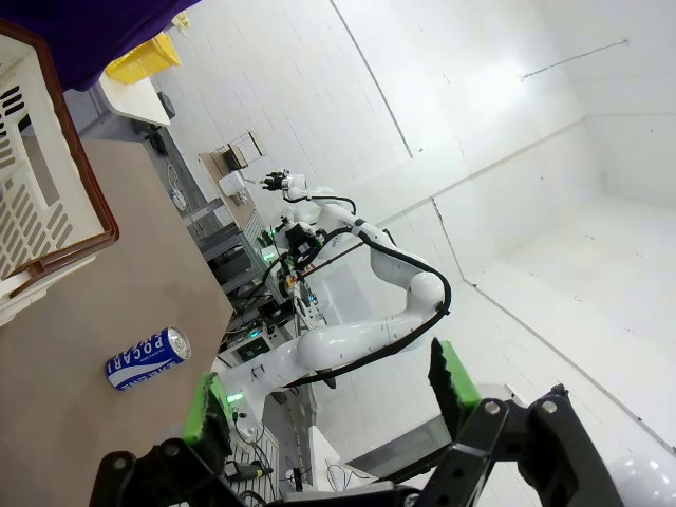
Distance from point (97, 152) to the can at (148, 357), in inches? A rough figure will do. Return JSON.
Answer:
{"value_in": 21}
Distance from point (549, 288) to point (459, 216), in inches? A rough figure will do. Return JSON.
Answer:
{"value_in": 59}
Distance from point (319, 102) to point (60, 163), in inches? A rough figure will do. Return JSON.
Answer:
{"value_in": 165}
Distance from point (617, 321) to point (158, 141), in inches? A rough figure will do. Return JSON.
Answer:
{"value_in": 193}
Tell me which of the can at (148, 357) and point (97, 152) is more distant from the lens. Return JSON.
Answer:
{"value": "point (97, 152)"}
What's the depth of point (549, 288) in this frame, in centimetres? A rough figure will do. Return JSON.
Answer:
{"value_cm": 385}
